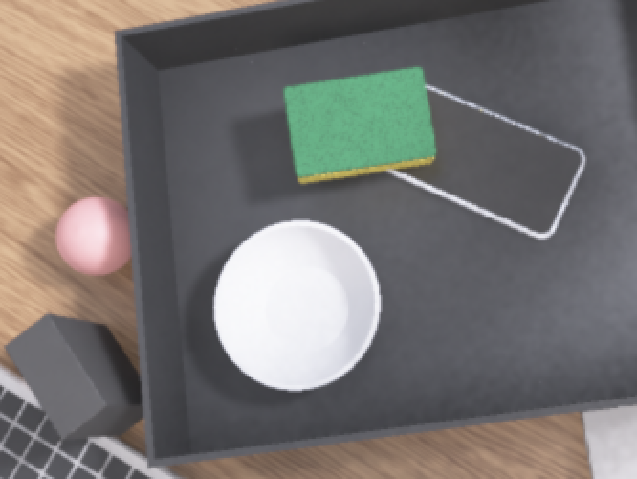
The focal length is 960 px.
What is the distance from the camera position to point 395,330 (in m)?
0.681

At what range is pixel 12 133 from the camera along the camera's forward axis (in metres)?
0.770

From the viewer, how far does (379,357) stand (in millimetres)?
680

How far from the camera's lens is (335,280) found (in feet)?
2.268

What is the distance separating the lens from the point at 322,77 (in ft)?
2.374

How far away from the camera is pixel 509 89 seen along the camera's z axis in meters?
0.694

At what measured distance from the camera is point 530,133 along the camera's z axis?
2.221ft

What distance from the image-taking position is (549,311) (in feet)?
2.171

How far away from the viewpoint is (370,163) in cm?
65.5
